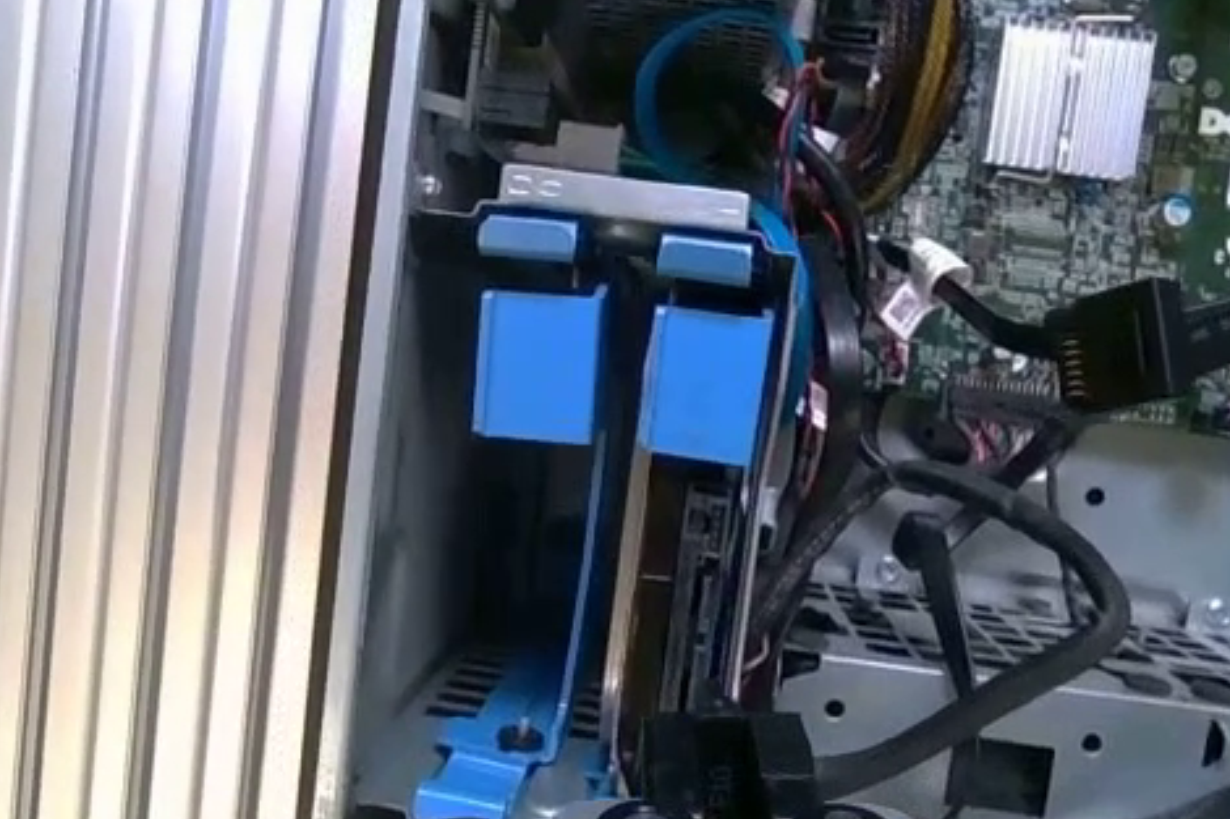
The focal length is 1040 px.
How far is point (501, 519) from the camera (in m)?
0.313
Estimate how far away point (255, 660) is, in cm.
34.9
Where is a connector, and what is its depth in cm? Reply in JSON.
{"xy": [1121, 338], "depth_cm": 11.7}
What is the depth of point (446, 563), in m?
0.252
